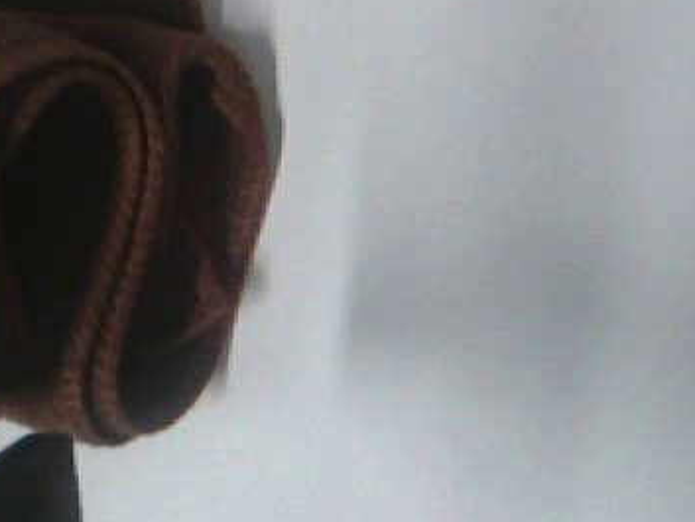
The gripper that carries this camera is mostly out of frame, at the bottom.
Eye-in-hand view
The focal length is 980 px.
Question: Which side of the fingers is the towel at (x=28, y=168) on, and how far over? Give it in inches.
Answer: Taken left-right from the claw, the towel at (x=28, y=168) is located 2.3 inches to the left.

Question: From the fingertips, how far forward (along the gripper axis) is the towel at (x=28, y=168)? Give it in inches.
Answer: The axial distance from the jaws to the towel at (x=28, y=168) is 1.9 inches.

